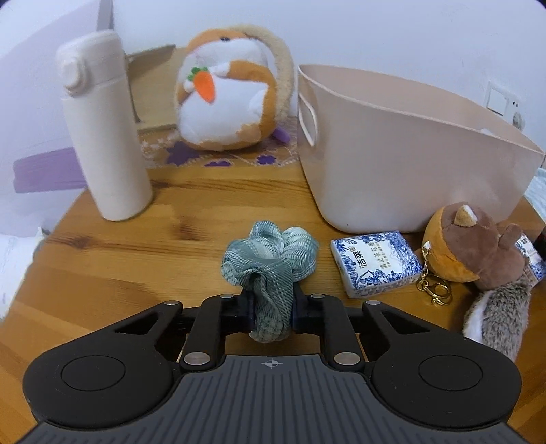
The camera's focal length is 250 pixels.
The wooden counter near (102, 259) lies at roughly 0.19 meters from the camera.
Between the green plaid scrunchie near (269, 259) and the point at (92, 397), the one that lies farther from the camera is the green plaid scrunchie near (269, 259).
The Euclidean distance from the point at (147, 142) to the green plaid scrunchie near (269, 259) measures 0.36 meters.
